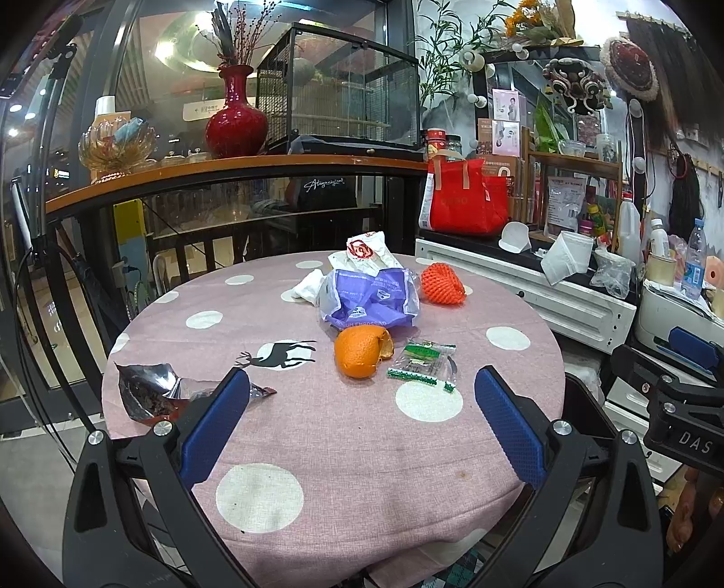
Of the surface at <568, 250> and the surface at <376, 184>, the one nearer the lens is the surface at <568, 250>.
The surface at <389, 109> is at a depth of 1.11m.
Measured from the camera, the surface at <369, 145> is 0.85m away.
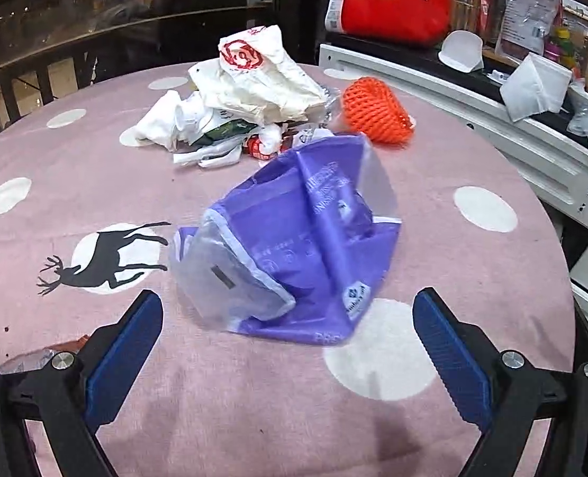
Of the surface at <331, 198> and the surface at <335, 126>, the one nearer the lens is the surface at <331, 198>.
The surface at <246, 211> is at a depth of 0.15m.
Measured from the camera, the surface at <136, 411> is 0.13m away.
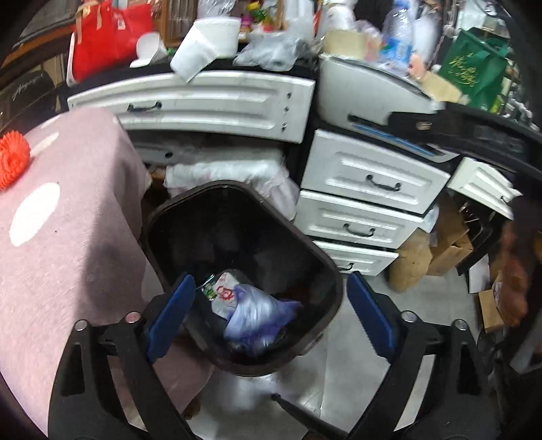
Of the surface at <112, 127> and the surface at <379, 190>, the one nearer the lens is the surface at <112, 127>.
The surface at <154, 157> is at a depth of 0.58m.
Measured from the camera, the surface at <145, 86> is 0.34m away.
